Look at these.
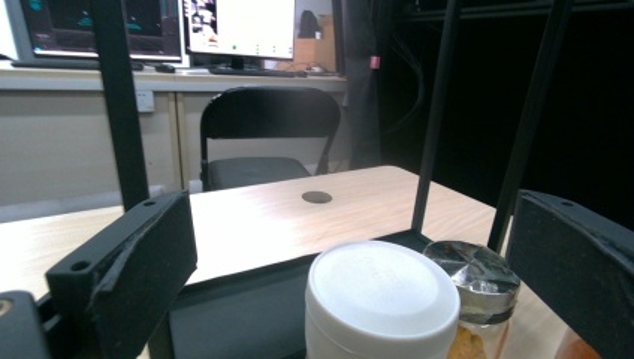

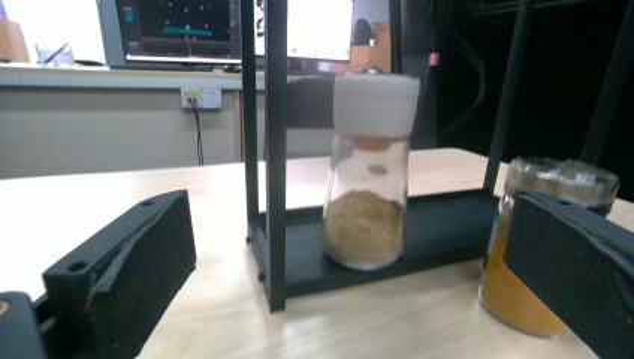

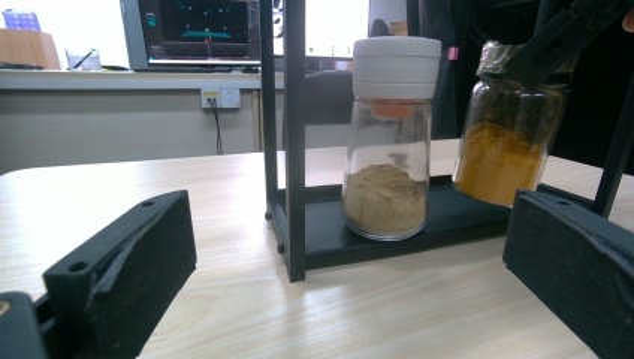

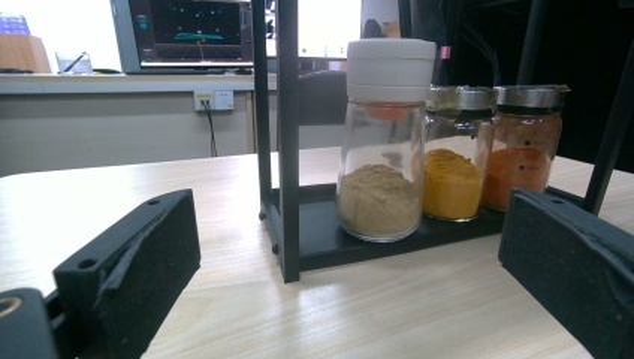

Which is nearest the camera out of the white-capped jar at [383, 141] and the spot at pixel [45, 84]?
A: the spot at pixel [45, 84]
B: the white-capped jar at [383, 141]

B: the white-capped jar at [383, 141]

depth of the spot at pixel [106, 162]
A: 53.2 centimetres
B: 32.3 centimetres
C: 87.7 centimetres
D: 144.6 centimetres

D: 144.6 centimetres

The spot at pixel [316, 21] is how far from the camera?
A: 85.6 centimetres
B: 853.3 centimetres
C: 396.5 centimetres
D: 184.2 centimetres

D: 184.2 centimetres

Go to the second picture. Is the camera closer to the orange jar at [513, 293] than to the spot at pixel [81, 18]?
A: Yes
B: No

A: Yes

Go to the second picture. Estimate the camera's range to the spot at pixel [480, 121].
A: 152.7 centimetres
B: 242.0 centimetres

A: 152.7 centimetres

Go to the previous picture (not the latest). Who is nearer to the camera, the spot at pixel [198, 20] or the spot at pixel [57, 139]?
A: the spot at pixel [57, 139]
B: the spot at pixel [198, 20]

A: the spot at pixel [57, 139]

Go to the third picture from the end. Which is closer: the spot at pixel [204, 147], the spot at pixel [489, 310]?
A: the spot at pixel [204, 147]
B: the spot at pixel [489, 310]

B: the spot at pixel [489, 310]

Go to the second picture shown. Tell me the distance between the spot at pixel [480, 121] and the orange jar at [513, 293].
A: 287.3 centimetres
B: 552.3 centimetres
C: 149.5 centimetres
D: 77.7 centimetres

C: 149.5 centimetres

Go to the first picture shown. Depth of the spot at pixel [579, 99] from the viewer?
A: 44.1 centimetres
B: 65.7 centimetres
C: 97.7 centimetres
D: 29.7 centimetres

C: 97.7 centimetres

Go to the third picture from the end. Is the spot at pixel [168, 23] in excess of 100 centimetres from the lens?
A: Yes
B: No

A: Yes

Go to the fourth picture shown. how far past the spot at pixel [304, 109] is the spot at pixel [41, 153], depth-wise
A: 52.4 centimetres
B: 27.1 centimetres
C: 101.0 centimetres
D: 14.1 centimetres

B: 27.1 centimetres

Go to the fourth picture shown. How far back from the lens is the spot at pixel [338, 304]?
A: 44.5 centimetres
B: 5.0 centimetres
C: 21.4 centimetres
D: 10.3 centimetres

C: 21.4 centimetres

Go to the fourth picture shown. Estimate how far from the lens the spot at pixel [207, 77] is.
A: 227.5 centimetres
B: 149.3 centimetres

B: 149.3 centimetres

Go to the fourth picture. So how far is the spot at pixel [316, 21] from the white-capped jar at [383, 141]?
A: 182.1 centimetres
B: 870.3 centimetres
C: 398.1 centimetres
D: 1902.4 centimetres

A: 182.1 centimetres

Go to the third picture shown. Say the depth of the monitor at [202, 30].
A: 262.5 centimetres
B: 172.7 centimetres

B: 172.7 centimetres

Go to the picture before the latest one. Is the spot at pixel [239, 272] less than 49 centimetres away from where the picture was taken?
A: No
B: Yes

B: Yes

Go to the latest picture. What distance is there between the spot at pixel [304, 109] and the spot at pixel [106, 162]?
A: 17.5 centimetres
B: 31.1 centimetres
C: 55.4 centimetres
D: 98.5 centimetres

D: 98.5 centimetres

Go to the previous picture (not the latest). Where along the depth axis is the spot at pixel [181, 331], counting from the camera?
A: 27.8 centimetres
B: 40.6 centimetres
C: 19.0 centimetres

C: 19.0 centimetres

